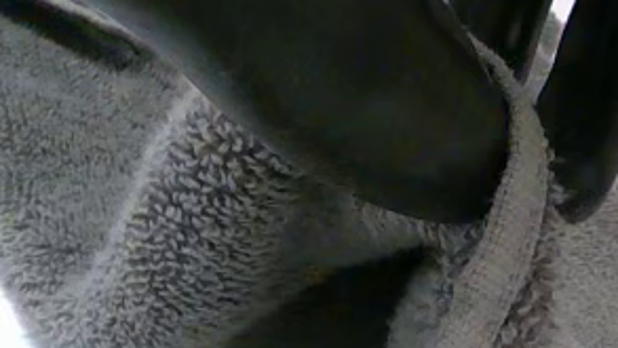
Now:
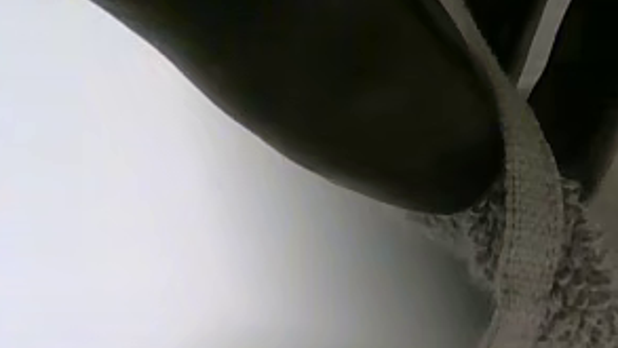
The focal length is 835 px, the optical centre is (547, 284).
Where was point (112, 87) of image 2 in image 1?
out of view
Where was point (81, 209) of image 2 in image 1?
out of view
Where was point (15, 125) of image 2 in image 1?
out of view
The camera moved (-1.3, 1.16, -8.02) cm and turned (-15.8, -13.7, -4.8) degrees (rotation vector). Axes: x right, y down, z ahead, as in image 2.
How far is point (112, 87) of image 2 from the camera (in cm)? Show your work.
Same point in image 1: out of view, so can't triangulate
Estimated depth ~ 27.2 cm
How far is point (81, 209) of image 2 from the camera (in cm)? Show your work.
Same point in image 1: out of view, so can't triangulate
Estimated depth ~ 25.1 cm
